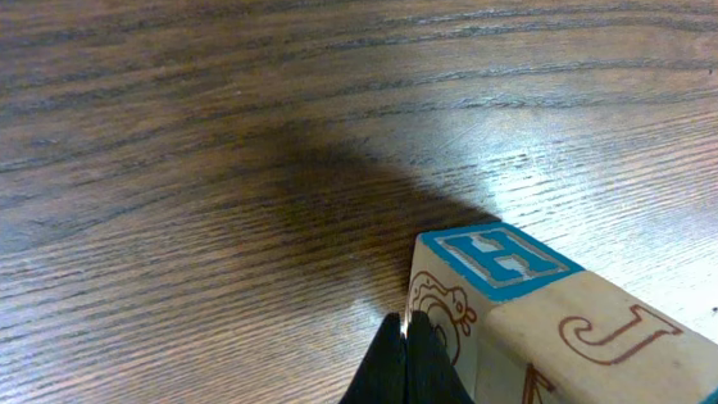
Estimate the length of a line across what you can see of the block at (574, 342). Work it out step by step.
Real span ≈ 4.1 cm
Edges: (480, 342), (715, 344)
Span in pixels = √((715 − 480)² + (344 − 342)²) = 235 px
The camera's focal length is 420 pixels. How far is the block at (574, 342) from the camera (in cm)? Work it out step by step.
Distance = focal length × real span / span in pixels = 420 × 4.1 / 235 = 7.3 cm
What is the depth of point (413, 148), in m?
0.10
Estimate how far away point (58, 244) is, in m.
0.07
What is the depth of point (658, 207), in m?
0.15
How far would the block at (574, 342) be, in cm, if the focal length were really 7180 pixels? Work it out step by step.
Distance = focal length × real span / span in pixels = 7180 × 4.1 / 235 = 125.3 cm
